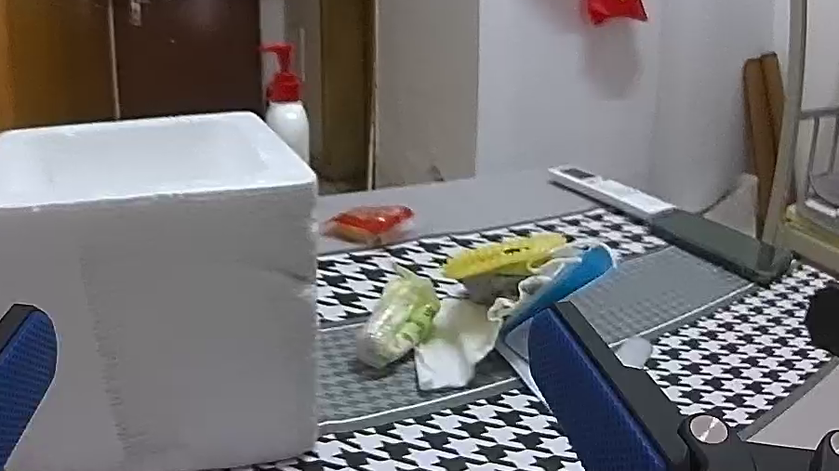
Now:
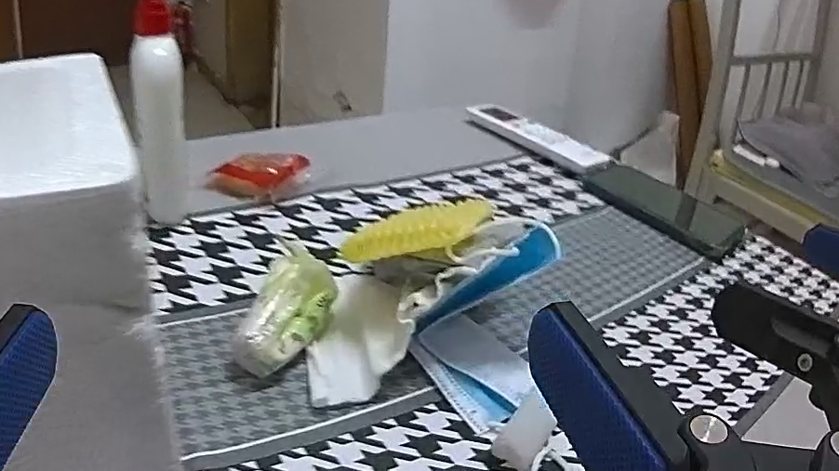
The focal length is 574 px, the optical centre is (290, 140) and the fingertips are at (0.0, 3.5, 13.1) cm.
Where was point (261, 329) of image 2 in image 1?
[379, 328]
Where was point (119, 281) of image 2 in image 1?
[297, 254]
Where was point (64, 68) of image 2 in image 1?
[229, 120]
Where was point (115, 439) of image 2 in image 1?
[272, 394]
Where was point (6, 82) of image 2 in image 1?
[178, 130]
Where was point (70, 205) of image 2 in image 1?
[271, 197]
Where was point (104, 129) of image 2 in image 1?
[284, 155]
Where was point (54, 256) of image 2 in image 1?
[256, 233]
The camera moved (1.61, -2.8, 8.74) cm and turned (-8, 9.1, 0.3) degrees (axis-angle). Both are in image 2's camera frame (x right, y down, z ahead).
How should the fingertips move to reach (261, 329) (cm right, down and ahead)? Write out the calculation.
In image 1: (379, 328)
Lens distortion: small
With the camera's turn undone = (379, 328) rotated by (8, -9.1, -0.3) degrees = (286, 241)
Disparity in y = 241 − 329 = -88 px
Pixels from centre = 241 − 140 = 101 px
Depth = (focal length × move down − pixels from centre × move ahead) ÷ disparity = (574 × (-2.8) − 101 × 8.74) ÷ (-88) = (-1607.2 − 882.74) ÷ (-88) = -2489.94 ÷ (-88) = 28.3 cm
Right of the camera ≈ -1.5 cm
Down from the camera ≈ 9.7 cm
Offset = (right, down, depth) − fingertips = (-1.5, 9.7, 28.3) − (0.0, 3.5, 13.1) = (-1.5, 6.2, 15.2) cm
Would closing now pinch that exact spot? no
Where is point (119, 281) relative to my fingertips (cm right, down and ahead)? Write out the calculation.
In image 1: (297, 254)
Lens distortion: small
With the camera's turn undone = (297, 254) rotated by (8, -9.1, -0.3) degrees = (206, 173)
Disparity in y = 173 − 281 = -108 px
Pixels from centre = 173 − 140 = 33 px
Depth = (focal length × move down − pixels from centre × move ahead) ÷ disparity = (574 × (-2.8) − 33 × 8.74) ÷ (-108) = (-1607.2 − 288.42) ÷ (-108) = -1895.62 ÷ (-108) = 17.6 cm
Right of the camera ≈ -5.5 cm
Down from the camera ≈ 4.5 cm
Offset = (right, down, depth) − fingertips = (-5.5, 4.5, 17.6) − (0.0, 3.5, 13.1) = (-5.5, 1.0, 4.5) cm
Would closing now pinch that exact spot? no
